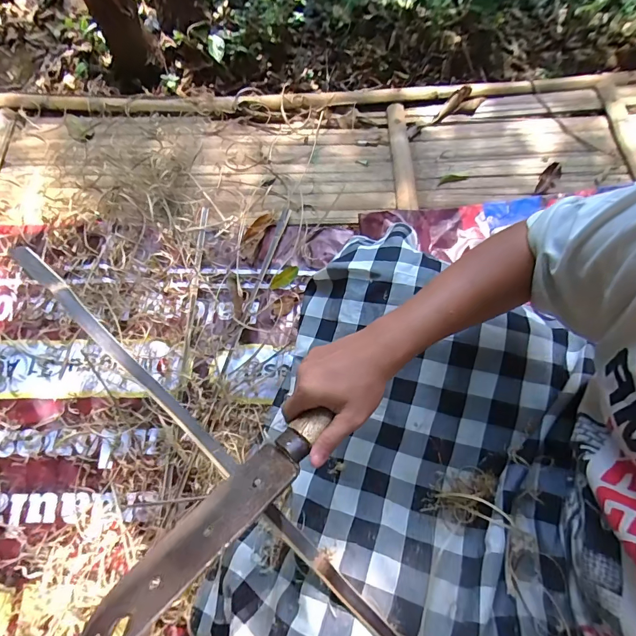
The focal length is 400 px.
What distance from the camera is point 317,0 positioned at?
1.849m

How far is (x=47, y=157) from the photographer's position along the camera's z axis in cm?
86.3

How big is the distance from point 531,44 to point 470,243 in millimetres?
1432

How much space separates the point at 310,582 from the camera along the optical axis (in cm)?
39.1

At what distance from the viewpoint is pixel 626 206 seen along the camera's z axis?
292mm

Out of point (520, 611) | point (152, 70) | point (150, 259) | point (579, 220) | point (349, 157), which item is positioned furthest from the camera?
point (152, 70)

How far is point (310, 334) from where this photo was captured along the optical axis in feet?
1.789

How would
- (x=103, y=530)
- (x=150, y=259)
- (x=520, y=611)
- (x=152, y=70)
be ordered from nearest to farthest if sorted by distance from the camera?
1. (x=520, y=611)
2. (x=103, y=530)
3. (x=150, y=259)
4. (x=152, y=70)

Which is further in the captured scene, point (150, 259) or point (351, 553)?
point (150, 259)

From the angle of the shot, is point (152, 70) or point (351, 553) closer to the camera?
point (351, 553)

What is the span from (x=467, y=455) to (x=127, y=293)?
61.1cm

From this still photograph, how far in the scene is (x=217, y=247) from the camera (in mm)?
756

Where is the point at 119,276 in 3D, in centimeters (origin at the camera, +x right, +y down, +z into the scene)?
(-36.0, -7.5, 72.5)

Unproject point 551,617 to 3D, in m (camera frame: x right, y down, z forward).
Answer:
(0.218, 0.280, 0.367)

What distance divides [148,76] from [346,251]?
147.7 cm

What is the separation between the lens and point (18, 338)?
68.8 centimetres

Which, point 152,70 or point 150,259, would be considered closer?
point 150,259

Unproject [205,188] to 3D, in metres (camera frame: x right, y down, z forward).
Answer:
(-0.227, -0.262, 0.807)

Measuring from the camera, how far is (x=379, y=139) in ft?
2.847

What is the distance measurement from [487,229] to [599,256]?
486 millimetres

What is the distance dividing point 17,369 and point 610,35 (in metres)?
2.341

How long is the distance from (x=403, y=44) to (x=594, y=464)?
174.6 cm

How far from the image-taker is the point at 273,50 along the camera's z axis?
1646 millimetres
